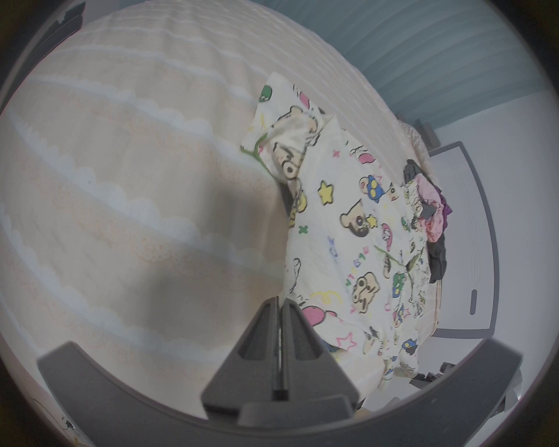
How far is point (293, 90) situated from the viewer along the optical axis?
0.159 m

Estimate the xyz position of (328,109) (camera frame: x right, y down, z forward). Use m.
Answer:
(0.085, -0.196, 0.215)

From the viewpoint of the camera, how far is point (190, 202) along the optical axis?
92 millimetres

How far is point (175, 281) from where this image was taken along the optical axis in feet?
0.260

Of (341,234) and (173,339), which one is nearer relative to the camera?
(173,339)

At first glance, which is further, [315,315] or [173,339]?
[315,315]

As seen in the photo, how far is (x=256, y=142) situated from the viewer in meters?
0.125

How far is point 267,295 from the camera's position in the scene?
0.107m

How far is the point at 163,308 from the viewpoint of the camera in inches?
2.81

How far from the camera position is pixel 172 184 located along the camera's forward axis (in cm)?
8.7

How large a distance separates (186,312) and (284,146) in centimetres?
14.7

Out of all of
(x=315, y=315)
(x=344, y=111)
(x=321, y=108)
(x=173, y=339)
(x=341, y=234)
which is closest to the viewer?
(x=173, y=339)

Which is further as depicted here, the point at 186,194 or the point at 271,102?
the point at 271,102

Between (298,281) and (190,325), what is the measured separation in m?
0.083

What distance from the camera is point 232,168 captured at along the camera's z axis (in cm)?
11.2

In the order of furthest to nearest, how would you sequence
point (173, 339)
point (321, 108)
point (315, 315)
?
point (321, 108) → point (315, 315) → point (173, 339)

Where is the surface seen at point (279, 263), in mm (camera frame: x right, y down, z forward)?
(0, 31, 116)

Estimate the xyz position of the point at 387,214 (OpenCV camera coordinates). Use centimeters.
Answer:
(19.3, -1.6, 23.3)

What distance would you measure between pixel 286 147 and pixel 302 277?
11.0cm

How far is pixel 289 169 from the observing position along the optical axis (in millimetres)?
120

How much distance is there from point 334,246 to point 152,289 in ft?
0.476

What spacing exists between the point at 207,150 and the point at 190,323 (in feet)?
0.406

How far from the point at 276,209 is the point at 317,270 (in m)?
0.061
